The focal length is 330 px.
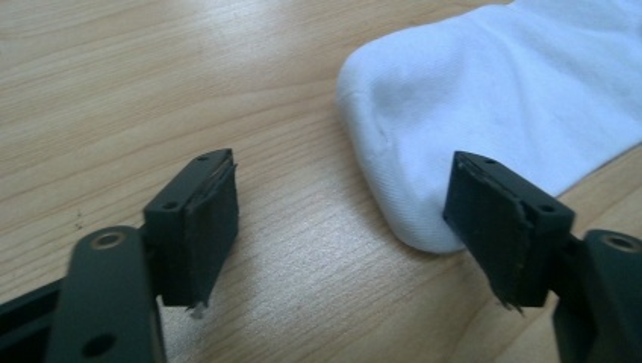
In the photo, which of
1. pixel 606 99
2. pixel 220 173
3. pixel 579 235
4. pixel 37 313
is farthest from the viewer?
pixel 606 99

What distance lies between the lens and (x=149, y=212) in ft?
0.21

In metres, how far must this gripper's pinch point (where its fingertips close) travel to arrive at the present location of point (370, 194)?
0.01

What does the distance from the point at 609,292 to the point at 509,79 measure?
0.328 ft

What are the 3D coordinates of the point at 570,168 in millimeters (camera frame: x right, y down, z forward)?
(88, -5, 115)

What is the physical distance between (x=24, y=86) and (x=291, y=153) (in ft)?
0.35

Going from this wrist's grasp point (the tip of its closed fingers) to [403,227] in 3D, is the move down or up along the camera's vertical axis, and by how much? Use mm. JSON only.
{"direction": "down", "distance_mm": 18}

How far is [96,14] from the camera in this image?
0.14 metres

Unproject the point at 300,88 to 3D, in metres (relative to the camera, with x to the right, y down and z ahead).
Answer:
(-0.008, -0.036, 0.128)

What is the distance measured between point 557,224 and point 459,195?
0.03m

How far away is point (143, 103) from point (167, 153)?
2.6 cm

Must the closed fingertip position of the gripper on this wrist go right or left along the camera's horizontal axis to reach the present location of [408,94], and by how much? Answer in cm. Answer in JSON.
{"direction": "right", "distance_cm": 2.2}

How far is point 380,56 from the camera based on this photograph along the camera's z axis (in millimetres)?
98

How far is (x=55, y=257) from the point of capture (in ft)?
0.32

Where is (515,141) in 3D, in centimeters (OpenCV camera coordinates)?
(7.0, -1.5, 11.7)

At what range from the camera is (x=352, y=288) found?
0.10 m

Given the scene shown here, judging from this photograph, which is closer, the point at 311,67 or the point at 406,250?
the point at 406,250

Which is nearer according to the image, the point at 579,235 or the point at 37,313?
the point at 37,313

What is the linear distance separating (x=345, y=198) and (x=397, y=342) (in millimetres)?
44

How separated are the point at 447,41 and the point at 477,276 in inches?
3.09

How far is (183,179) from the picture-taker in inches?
2.96

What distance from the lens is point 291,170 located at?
0.11m

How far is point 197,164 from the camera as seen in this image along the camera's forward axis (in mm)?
83

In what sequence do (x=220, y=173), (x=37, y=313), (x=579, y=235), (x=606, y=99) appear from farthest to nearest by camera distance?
(x=606, y=99) > (x=579, y=235) > (x=220, y=173) > (x=37, y=313)

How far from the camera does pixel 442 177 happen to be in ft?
0.32

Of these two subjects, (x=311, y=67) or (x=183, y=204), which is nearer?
(x=183, y=204)

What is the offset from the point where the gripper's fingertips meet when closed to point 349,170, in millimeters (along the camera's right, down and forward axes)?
(5, 1, 5)
